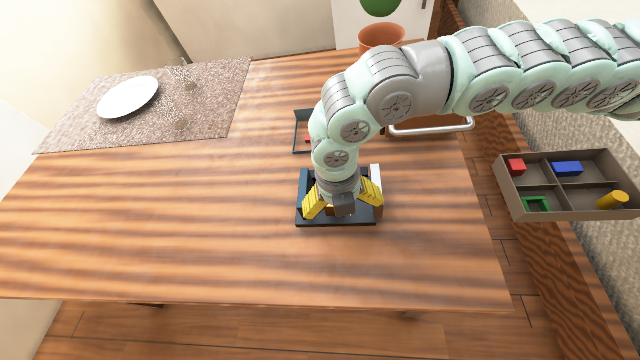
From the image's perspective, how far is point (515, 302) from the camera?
1.03 meters

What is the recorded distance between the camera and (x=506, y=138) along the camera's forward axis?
1.16 metres

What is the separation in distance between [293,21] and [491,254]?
2.24 m

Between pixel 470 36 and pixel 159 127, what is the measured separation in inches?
36.23

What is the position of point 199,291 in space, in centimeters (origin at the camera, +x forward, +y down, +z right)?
(52.7, 23.8, -25.7)

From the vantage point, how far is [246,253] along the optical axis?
0.56 m

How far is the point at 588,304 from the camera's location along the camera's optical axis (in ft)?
2.56

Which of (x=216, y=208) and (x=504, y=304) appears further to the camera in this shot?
(x=216, y=208)

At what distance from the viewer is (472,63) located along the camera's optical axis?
232 mm

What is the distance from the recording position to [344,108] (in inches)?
9.77

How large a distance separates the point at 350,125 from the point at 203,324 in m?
1.33

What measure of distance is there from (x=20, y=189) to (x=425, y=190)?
1.23 metres

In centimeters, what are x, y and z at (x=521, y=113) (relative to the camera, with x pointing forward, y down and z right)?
(116.9, -31.5, 95.4)

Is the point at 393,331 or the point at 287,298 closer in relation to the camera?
the point at 287,298

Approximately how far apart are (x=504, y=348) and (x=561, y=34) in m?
1.17

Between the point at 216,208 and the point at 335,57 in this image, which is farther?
the point at 335,57

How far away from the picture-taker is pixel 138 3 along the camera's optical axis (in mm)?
1961

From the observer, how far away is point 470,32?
252 millimetres

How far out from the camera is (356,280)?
0.49 meters

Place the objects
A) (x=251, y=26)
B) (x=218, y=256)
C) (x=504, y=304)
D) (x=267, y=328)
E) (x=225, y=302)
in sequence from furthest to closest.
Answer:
(x=251, y=26)
(x=267, y=328)
(x=218, y=256)
(x=225, y=302)
(x=504, y=304)

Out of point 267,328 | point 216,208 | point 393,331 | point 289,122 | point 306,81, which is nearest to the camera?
point 216,208

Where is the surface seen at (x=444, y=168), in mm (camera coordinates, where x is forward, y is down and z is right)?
(586, -27, 296)

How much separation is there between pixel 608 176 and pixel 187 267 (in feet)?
2.99
